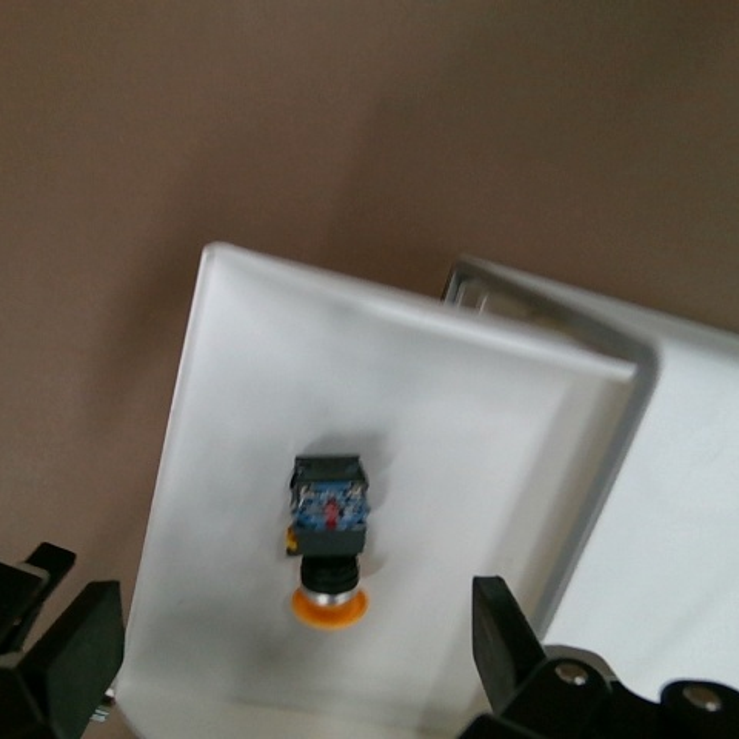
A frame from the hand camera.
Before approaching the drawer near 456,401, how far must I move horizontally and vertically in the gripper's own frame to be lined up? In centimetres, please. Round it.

right: 7; up: 3

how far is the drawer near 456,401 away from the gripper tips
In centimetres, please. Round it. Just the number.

15

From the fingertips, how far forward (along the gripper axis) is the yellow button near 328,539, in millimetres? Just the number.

119

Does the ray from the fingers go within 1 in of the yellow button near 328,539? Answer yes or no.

No

